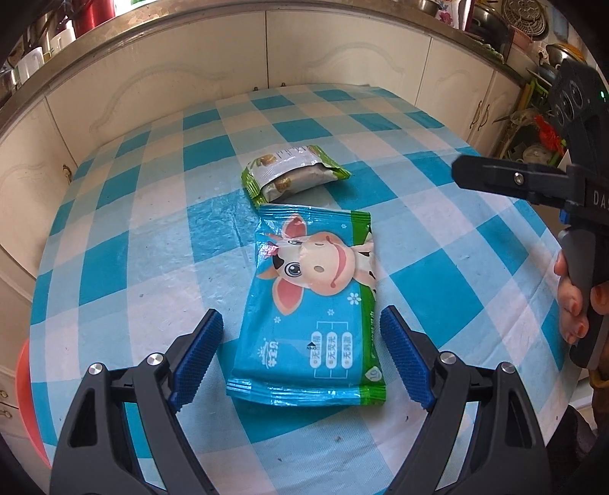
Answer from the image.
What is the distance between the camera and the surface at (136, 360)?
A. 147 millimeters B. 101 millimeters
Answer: B
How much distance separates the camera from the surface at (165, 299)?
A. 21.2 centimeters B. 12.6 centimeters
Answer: B
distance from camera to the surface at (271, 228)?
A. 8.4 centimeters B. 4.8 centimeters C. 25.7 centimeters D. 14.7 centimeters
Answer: D
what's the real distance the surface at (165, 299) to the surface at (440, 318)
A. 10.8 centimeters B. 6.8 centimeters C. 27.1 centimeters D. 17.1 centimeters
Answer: D
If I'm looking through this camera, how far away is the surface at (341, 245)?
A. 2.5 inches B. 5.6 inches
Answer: B
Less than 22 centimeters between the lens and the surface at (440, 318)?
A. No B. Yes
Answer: B
